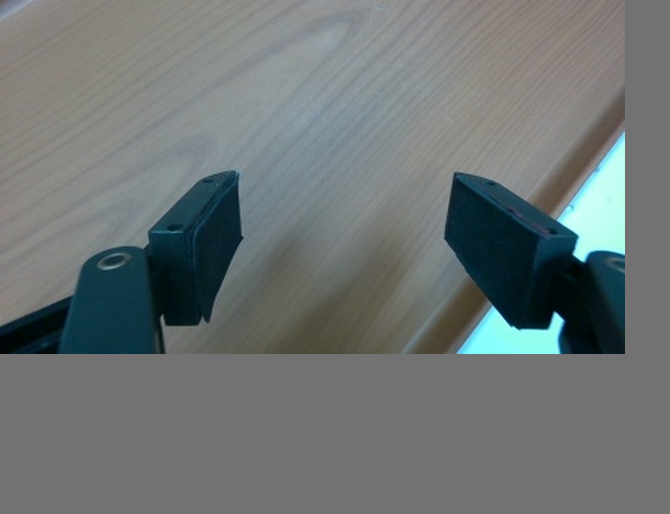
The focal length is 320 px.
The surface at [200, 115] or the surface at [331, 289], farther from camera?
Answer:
surface at [200, 115]
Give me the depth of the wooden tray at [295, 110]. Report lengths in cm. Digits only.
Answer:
14.5
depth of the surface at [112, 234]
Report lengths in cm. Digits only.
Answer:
12.9
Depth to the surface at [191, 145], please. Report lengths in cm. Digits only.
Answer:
14.1
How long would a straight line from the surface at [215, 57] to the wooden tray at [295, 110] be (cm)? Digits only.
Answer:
5.0
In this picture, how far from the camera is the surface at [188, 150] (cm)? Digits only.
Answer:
14.0
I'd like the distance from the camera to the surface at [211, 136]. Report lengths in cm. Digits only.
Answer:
14.2
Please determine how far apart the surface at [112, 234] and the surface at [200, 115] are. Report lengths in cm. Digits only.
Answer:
6.1
